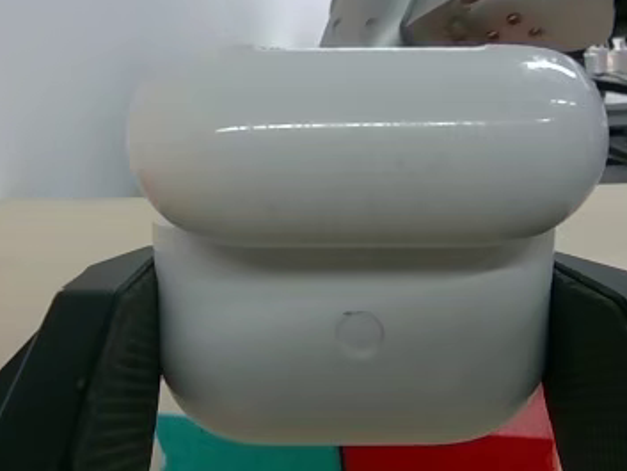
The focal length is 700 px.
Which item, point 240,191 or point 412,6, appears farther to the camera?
point 412,6

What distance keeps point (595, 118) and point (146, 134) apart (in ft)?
0.165

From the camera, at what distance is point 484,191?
0.076 m

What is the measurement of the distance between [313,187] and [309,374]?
0.024 metres

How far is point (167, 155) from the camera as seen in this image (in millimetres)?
77

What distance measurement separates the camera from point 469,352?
8.4 centimetres

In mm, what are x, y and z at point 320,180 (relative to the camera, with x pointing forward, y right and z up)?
(75, 1, 6)

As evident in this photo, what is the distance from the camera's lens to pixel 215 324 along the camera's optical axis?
85 millimetres

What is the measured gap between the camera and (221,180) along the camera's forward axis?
0.247 ft

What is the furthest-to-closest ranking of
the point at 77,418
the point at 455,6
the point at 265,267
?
the point at 455,6 → the point at 265,267 → the point at 77,418

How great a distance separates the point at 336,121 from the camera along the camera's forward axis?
0.245ft

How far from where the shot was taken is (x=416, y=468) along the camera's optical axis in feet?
0.789

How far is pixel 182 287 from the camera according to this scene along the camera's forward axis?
8.6 cm

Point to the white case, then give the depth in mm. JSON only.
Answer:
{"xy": [363, 262], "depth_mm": 83}

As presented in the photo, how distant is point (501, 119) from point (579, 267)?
0.081ft

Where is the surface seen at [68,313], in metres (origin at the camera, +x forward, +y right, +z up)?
(0.076, -0.027, -0.009)

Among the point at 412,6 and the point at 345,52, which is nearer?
the point at 345,52
